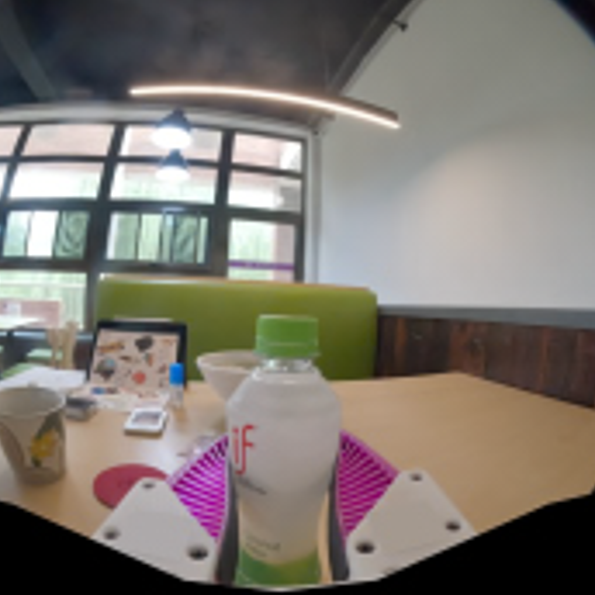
**Question:** Give the depth of the point at (91, 188) relative to the camera. Use metres. Just the number.
**Answer:** 2.50

**Question:** How far does the camera sit from the point at (389, 385), in metres? Just the number.
**Answer:** 0.74

**Question:** How far off is the point at (88, 333) from whoever took this picture, in metres? Just the number.
**Answer:** 2.43

**Question:** What is the distance between the camera and the point at (198, 223), in metres? Just the number.
**Answer:** 3.03

